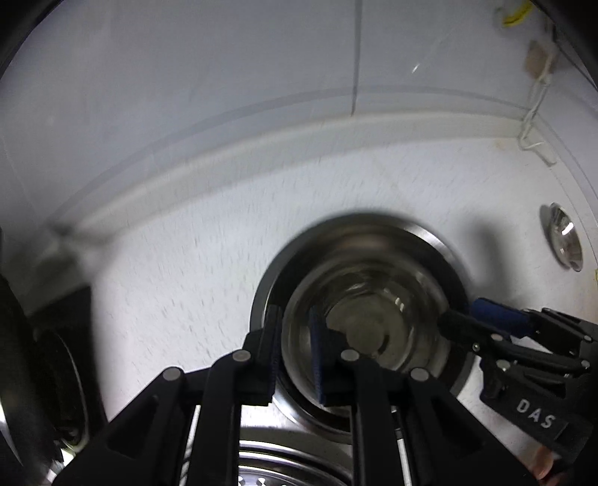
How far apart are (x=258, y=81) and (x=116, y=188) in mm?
226

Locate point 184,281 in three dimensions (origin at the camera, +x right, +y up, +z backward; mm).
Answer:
(-146, -39, -262)

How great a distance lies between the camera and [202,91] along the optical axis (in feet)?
0.56

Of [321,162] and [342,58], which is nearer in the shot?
[342,58]

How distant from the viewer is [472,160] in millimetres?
309

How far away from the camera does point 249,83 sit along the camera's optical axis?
0.594ft

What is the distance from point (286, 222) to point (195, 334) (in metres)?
0.17

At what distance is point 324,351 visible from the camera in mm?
84

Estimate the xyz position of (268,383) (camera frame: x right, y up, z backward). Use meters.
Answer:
(-0.011, -0.046, -0.070)

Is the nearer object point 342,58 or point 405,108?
point 342,58

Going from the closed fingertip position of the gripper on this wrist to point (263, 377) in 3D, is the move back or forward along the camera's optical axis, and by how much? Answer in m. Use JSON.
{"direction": "back", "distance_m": 0.058}

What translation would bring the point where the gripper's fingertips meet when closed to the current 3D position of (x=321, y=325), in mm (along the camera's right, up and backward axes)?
(10, 0, 28)

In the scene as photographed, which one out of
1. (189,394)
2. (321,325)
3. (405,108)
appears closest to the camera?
(189,394)

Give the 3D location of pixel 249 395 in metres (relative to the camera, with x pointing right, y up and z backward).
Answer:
(-0.017, -0.049, -0.066)

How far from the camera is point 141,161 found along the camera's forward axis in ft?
0.69

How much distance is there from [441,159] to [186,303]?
0.44 meters

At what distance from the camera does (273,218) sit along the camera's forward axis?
0.28 m

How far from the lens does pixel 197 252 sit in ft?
0.91

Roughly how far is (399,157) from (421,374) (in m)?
0.33

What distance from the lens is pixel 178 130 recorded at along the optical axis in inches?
7.83

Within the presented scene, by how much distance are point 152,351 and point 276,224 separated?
0.23 m

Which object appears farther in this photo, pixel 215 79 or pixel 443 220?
pixel 443 220

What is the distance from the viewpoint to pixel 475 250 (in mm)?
243

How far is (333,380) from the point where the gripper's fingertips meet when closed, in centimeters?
6.2

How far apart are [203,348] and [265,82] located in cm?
29.2

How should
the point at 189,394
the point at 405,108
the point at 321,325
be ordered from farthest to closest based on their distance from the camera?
the point at 405,108
the point at 321,325
the point at 189,394

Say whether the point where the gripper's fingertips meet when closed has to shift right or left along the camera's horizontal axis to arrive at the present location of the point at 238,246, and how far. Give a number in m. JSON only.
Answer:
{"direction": "left", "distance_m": 0.075}
